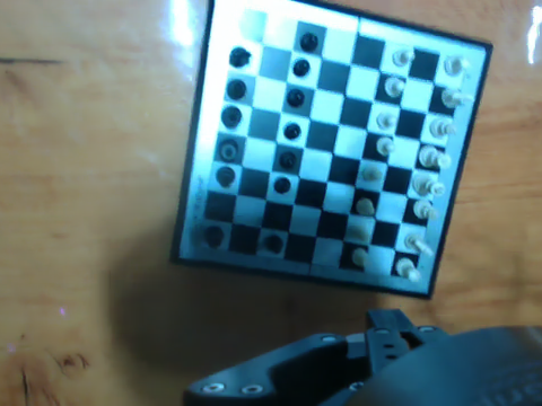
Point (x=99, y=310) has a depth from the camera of 42 centimetres.
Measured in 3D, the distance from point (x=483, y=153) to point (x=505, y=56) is 8 centimetres.
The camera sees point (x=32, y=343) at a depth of 42 centimetres.
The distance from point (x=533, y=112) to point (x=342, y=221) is 19 centimetres.
